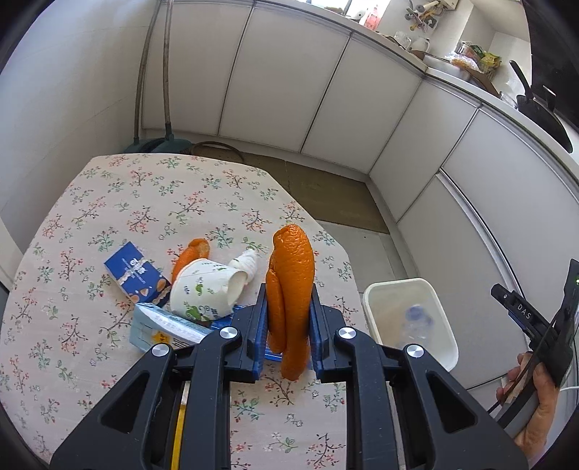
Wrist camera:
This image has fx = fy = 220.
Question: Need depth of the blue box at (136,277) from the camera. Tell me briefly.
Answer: Depth: 235 millimetres.

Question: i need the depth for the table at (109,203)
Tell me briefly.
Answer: 300 millimetres, roughly.

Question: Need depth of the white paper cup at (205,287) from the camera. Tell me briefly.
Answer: It's about 220 millimetres away.

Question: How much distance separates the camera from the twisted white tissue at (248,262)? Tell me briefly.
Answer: I'd say 301 millimetres.

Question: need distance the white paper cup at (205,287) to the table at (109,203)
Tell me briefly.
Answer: Estimated: 272 millimetres.

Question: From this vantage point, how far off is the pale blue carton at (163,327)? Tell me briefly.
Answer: Close to 181 millimetres.

